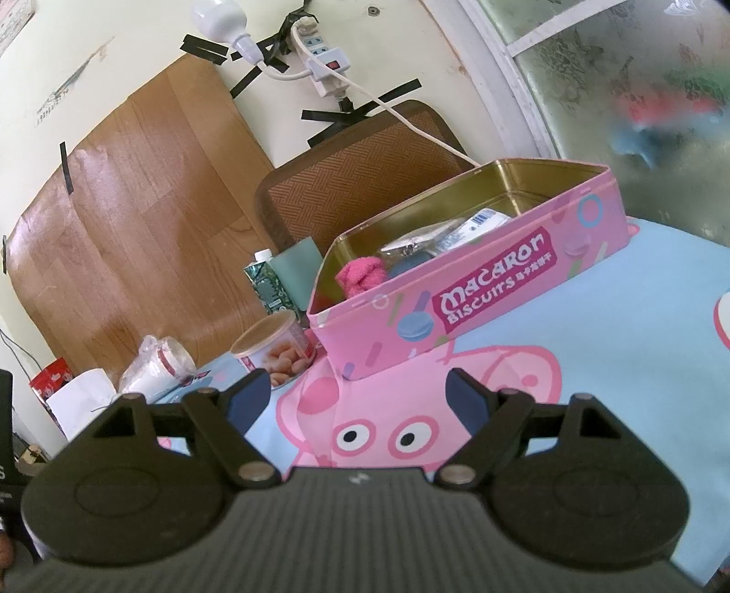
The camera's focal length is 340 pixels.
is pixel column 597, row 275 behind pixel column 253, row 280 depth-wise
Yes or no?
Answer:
no
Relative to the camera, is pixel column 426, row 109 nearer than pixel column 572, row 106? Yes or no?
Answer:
no
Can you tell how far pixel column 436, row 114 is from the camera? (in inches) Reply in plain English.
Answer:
Roughly 20.3 inches from the viewpoint.
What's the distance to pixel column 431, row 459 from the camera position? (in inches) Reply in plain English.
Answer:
Pixel column 431, row 459 sits about 6.6 inches away.
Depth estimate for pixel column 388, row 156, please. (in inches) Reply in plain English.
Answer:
Close to 20.3 inches.
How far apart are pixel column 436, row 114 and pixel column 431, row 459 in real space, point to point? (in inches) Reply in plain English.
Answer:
About 21.3 inches apart.
